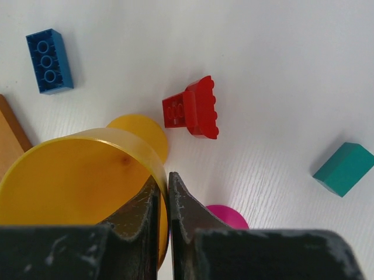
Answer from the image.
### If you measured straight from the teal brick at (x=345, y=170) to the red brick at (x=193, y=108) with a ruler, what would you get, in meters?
about 0.162 m

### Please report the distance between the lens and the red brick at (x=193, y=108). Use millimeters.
about 235 mm

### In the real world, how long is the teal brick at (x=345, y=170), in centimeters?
about 5.2 cm

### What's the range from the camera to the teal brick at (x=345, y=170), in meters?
about 0.246 m

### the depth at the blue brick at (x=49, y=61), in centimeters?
about 27.9 cm

